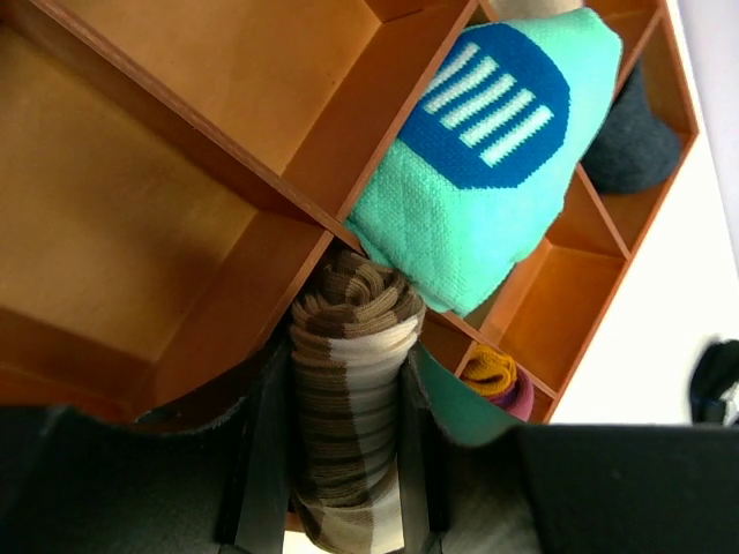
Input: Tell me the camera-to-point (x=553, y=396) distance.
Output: Estimated at 9.0 inches.
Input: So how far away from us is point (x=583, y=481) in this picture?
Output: Roughly 1.2 inches from the viewpoint.
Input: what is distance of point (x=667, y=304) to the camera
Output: It's roughly 16.4 inches from the lens.
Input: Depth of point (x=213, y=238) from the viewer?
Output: Depth: 6.0 inches.
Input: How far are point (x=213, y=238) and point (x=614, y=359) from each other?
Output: About 13.8 inches, straight-line.
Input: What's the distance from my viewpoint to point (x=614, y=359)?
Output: About 14.8 inches from the camera.
